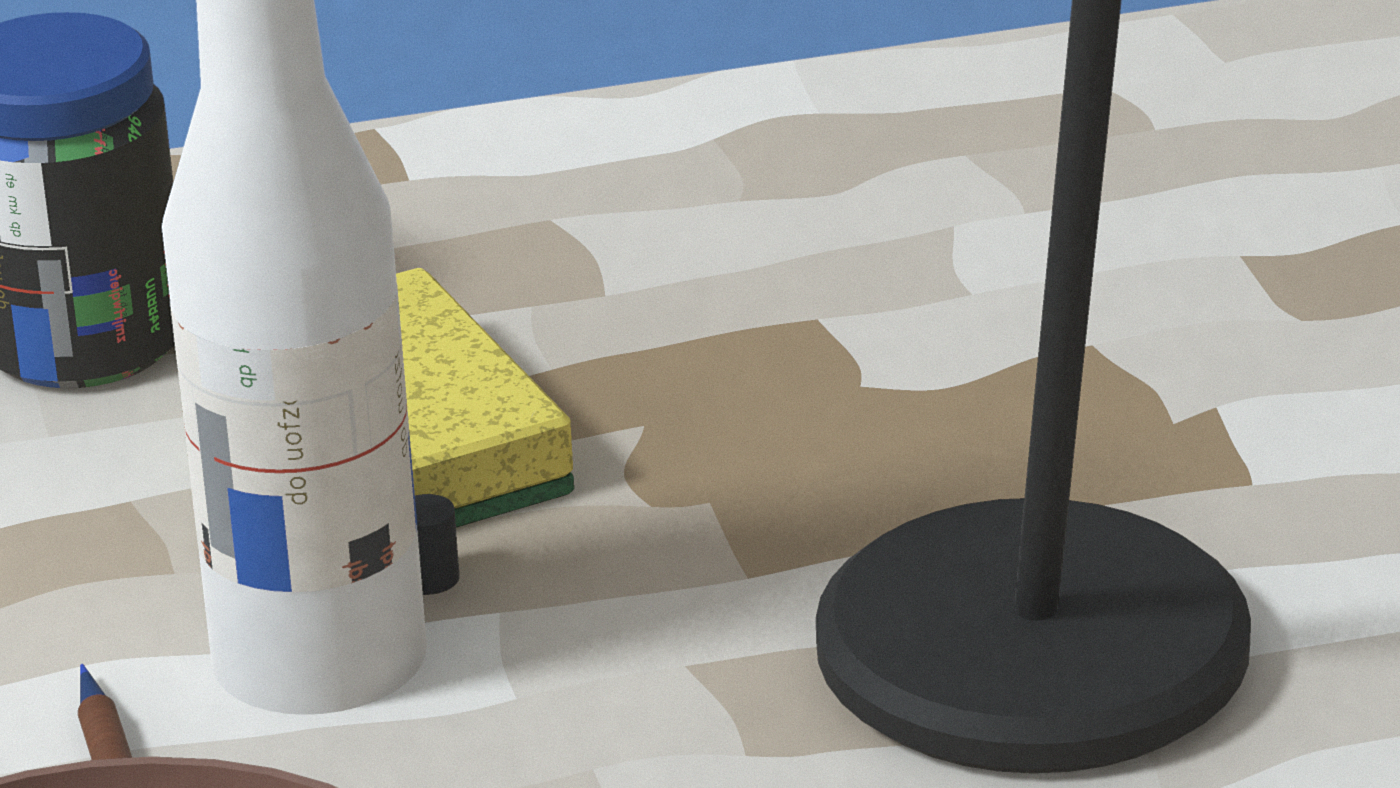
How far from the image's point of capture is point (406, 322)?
1.310m

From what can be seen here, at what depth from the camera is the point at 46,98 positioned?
1.283 m

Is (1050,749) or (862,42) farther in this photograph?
(862,42)

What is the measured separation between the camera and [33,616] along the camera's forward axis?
4.020 ft

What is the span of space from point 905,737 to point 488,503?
0.566ft

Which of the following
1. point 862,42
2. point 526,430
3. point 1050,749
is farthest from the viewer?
point 862,42

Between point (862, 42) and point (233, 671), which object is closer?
point (233, 671)

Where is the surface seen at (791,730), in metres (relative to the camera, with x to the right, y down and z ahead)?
(0.025, 0.091, 1.163)

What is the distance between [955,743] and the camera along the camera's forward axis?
1137 millimetres

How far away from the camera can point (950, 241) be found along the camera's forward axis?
139.7 cm

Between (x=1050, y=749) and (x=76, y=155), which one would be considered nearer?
(x=1050, y=749)

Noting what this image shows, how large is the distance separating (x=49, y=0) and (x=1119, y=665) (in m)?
2.111

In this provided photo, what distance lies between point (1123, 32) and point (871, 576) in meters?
0.389

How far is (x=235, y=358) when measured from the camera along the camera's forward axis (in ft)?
3.684

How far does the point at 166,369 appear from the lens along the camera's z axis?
1344 mm

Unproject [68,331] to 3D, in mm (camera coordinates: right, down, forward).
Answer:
(-193, -19, 1319)

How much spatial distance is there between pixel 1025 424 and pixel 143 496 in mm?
264

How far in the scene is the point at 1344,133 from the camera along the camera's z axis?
145.2cm

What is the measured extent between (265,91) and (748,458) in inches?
9.65

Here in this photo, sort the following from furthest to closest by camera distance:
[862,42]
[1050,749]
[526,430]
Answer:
1. [862,42]
2. [526,430]
3. [1050,749]

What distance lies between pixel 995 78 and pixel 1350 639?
0.362m

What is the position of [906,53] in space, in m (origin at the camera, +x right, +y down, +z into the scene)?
(0.073, -0.120, 1.517)

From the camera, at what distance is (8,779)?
106.2 cm
